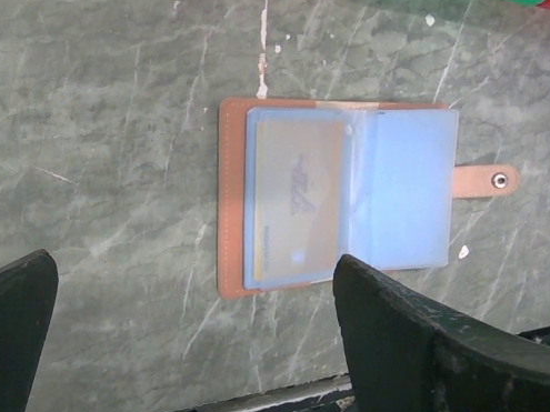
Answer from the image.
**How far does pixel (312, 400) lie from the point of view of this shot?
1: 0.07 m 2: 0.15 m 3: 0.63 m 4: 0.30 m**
4

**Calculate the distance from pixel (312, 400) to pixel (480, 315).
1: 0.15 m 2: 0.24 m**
1

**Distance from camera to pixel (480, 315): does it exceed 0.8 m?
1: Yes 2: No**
2

